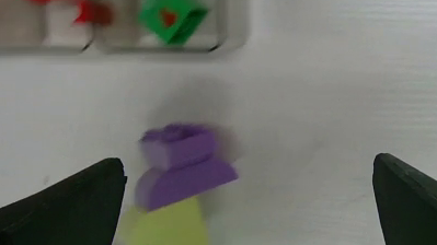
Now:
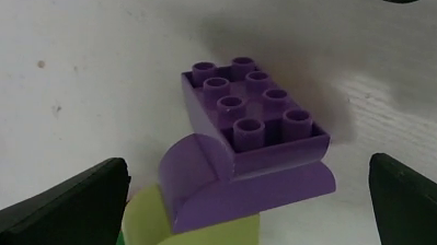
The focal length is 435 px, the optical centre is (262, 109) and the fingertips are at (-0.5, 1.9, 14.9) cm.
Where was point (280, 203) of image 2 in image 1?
[207, 188]
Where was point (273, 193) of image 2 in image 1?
[201, 181]
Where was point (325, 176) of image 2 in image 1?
[228, 170]
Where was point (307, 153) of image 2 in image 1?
[207, 143]
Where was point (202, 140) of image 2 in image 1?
[155, 167]
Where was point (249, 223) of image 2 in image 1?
[192, 204]
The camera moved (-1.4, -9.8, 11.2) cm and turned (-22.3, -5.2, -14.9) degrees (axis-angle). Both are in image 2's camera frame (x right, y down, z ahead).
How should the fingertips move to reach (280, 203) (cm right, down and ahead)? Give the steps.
In image 1: (207, 188)
Lens distortion: small
Corrected for the turn = (207, 188) rotated by (22.3, 5.2, 14.9) degrees = (250, 7)
Parallax in y = 7 − 203 = -196 px
Pixels from centre = 7 − 109 = -102 px
Depth = (focal length × move down − pixels from centre × move ahead) ÷ parallax = (435 × (-9.8) − (-102) × 11.2) ÷ (-196) = (-4263 − (-1142.4)) ÷ (-196) = -3120.6 ÷ (-196) = 15.9 cm
Right of the camera = (x − centre x) × depth ÷ focal length = (280 − 262) × 15.9 ÷ 435 = 0.7 cm
Down from the camera = (y − centre y) × depth ÷ focal length = (203 − 109) × 15.9 ÷ 435 = 3.4 cm
Offset = (right, down, depth) − fingertips = (0.7, 3.4, 15.9) − (-0.5, 1.9, 14.9) = (1.2, 1.5, 1.0) cm
Would closing now pinch that exact spot? maybe
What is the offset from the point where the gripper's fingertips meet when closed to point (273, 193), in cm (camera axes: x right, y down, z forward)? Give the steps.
In image 1: (201, 181)
Lens distortion: small
Corrected for the turn = (201, 181) rotated by (22.3, 5.2, 14.9) degrees = (246, -2)
Parallax in y = -2 − 193 = -195 px
Pixels from centre = -2 − 109 = -111 px
Depth = (focal length × move down − pixels from centre × move ahead) ÷ parallax = (435 × (-9.8) − (-111) × 11.2) ÷ (-195) = (-4263 − (-1243.2)) ÷ (-195) = -3019.8 ÷ (-195) = 15.5 cm
Right of the camera = (x − centre x) × depth ÷ focal length = (273 − 262) × 15.5 ÷ 435 = 0.4 cm
Down from the camera = (y − centre y) × depth ÷ focal length = (193 − 109) × 15.5 ÷ 435 = 3.0 cm
Offset = (right, down, depth) − fingertips = (0.4, 3.0, 15.5) − (-0.5, 1.9, 14.9) = (0.9, 1.1, 0.6) cm
Would closing now pinch that exact spot? maybe
